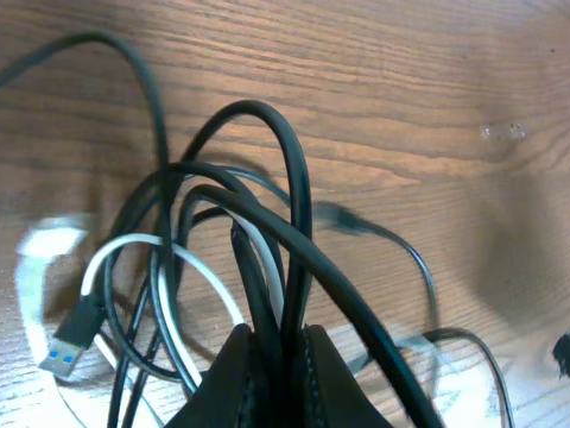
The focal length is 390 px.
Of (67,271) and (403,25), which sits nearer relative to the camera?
(67,271)

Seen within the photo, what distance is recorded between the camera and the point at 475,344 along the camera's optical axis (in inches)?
13.62

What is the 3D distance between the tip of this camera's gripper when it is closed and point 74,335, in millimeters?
121

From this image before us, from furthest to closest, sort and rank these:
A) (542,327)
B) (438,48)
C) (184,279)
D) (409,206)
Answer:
1. (542,327)
2. (438,48)
3. (409,206)
4. (184,279)

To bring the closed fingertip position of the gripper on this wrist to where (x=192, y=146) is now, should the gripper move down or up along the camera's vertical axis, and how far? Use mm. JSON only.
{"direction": "up", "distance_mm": 70}

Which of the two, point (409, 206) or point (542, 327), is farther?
point (542, 327)

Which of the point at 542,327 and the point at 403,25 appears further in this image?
the point at 542,327

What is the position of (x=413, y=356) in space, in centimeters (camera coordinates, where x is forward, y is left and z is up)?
(30.2, -10.1, -11.2)

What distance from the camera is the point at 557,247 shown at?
0.443 meters

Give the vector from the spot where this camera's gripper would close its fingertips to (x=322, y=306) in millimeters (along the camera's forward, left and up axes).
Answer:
(162, -26, -28)

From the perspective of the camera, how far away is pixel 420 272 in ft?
1.026

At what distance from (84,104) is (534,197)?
441 millimetres

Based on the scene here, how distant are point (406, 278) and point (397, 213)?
0.170 feet

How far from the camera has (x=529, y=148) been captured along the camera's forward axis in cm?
42.2

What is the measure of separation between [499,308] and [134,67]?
0.372m

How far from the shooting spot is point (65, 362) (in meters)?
0.170

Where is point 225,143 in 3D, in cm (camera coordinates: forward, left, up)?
(22.7, 3.5, 4.2)

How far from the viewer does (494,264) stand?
0.370 m

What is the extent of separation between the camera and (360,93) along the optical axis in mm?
289

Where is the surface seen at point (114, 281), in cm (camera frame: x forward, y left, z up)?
(19.0, 8.4, -3.3)

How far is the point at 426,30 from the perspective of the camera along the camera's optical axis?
33.8 centimetres

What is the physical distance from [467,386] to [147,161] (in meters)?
0.322

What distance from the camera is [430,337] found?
1.031ft

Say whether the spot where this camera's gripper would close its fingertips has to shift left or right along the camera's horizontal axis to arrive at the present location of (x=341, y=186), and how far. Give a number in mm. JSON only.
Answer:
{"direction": "right", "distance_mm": 41}

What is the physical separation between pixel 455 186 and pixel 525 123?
0.154 metres

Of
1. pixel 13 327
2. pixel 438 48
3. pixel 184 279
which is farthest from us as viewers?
pixel 438 48

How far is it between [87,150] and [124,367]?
4.17 inches
